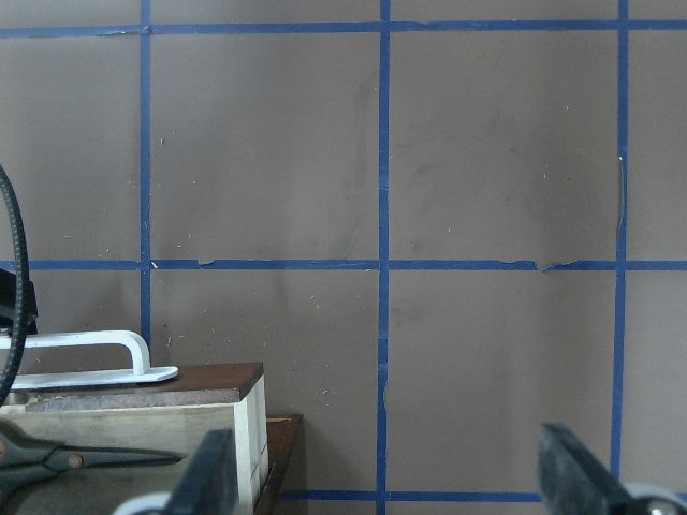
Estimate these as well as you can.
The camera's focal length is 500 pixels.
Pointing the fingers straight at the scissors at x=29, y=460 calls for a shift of 22 centimetres left and 9 centimetres down.
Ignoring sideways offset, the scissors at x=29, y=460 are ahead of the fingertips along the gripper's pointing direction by 16 centimetres.
